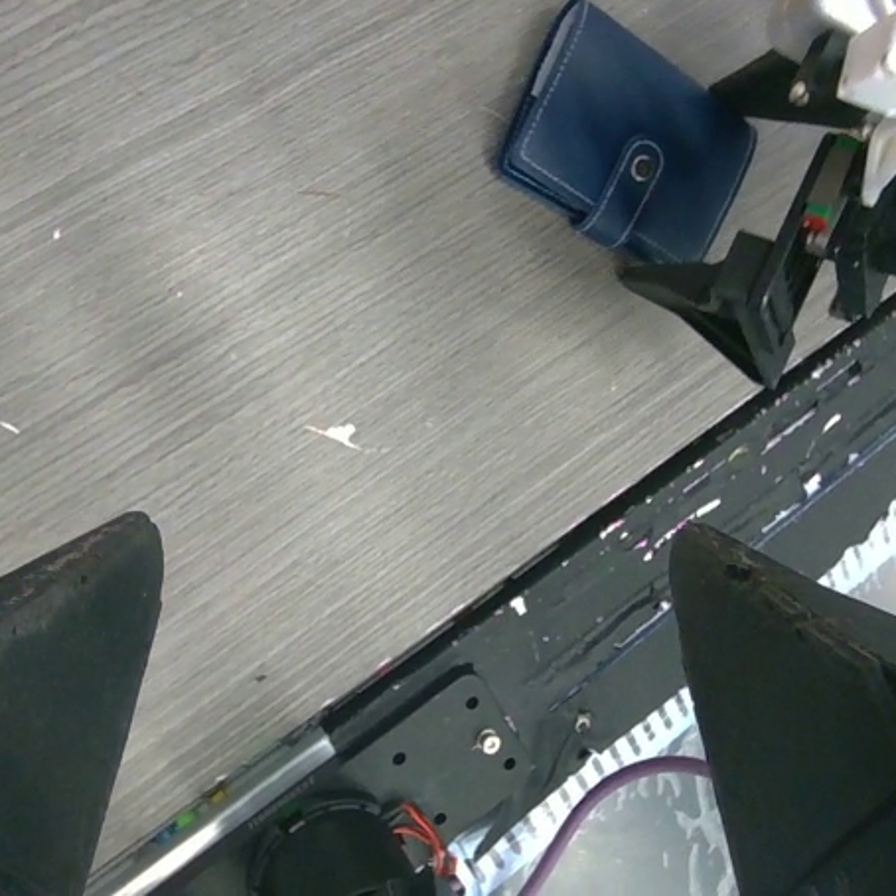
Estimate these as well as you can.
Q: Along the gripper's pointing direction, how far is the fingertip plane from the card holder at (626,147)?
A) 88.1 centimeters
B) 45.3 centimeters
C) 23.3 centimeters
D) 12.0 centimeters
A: C) 23.3 centimeters
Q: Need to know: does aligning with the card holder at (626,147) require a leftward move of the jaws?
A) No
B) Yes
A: A) No
